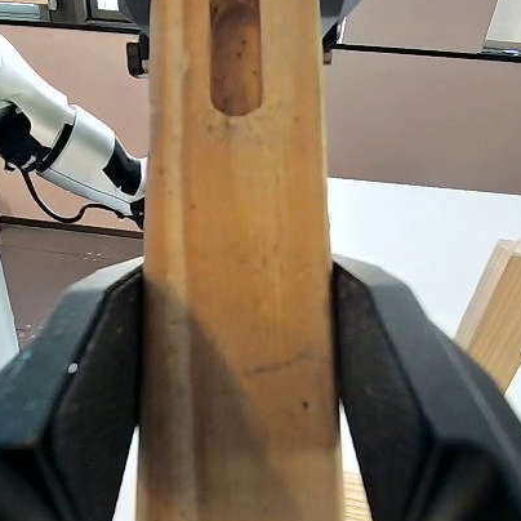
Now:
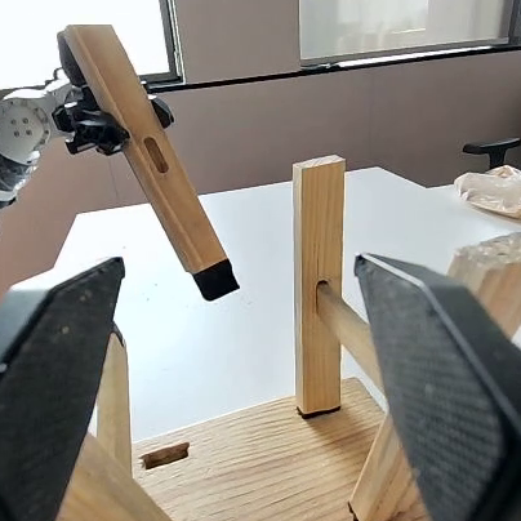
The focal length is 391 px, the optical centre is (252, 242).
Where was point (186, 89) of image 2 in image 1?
[341, 49]
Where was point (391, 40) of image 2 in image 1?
out of view
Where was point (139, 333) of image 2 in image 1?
hidden
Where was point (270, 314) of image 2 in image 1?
hidden
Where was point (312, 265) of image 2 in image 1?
hidden
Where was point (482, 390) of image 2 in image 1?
on the gripper
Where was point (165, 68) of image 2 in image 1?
hidden
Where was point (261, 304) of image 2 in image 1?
hidden
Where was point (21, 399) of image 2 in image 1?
on the gripper
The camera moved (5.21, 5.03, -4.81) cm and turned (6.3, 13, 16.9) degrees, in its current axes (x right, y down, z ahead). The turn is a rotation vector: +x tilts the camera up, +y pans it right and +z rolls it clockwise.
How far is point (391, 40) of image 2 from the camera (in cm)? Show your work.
Same point in image 1: out of view, so can't triangulate
Depth: about 157.0 cm
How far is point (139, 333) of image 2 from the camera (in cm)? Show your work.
Same point in image 1: hidden, so can't triangulate
Depth: about 48.8 cm
